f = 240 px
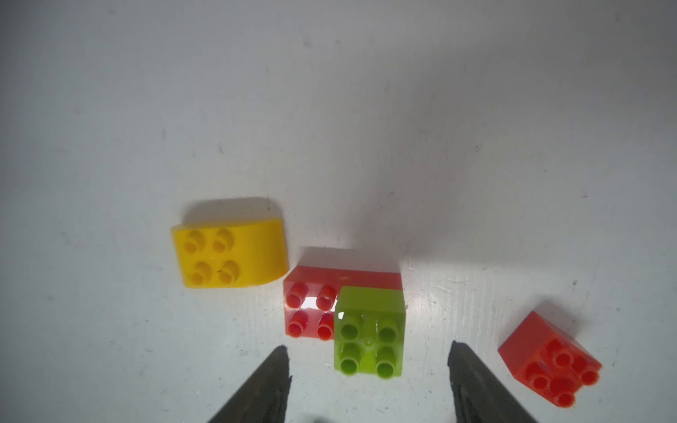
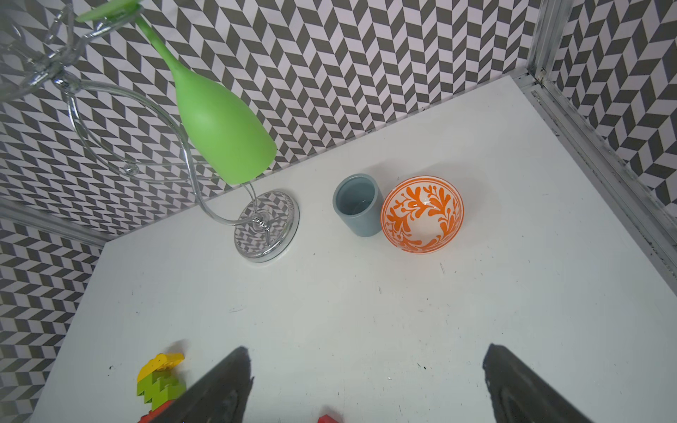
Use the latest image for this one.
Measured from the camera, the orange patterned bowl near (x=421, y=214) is 353 millimetres away.
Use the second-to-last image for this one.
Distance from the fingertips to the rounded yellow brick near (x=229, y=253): 83 millimetres.
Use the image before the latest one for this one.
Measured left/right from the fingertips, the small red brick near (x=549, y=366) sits 101 millimetres right.
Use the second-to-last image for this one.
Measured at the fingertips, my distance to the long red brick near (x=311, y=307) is 42 millimetres.
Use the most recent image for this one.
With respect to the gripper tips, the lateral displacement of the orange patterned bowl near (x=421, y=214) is 100 millimetres right.
